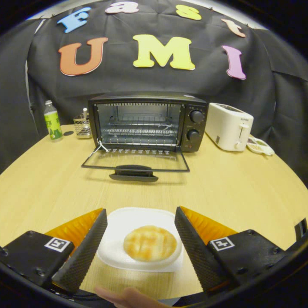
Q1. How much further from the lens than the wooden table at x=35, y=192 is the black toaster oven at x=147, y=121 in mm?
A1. Around 329mm

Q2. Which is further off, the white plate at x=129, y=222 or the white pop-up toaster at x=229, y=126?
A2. The white pop-up toaster

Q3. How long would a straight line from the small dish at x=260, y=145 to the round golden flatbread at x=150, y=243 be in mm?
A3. Around 649mm

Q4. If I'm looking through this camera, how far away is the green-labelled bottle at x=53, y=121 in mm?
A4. Around 450mm

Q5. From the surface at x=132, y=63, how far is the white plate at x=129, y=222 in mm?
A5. Around 809mm

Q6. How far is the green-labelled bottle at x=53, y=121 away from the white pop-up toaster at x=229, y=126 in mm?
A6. Around 668mm

